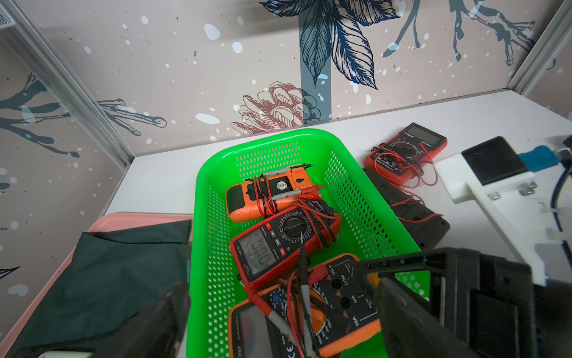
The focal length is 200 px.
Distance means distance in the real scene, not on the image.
The segment joining pixel x=390, y=58 and pixel x=295, y=120 has a length of 30.1 cm.
The 3D distance between pixel x=354, y=221 and pixel x=452, y=175 comes to 18.2 cm.
The depth of pixel x=390, y=58 is 55.0 cm.
